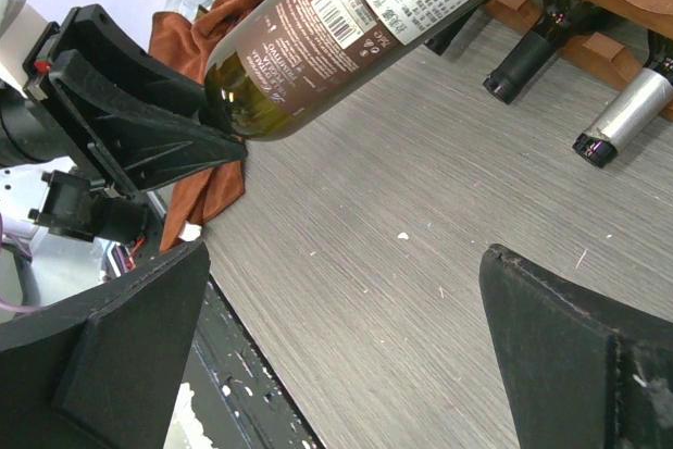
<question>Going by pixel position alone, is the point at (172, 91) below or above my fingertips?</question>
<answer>above</answer>
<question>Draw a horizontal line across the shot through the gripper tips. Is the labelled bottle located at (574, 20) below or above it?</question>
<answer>above</answer>
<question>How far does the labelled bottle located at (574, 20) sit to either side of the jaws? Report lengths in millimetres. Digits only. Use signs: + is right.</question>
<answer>+176</answer>
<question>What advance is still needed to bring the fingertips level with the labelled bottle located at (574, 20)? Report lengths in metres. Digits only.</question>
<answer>0.250</answer>
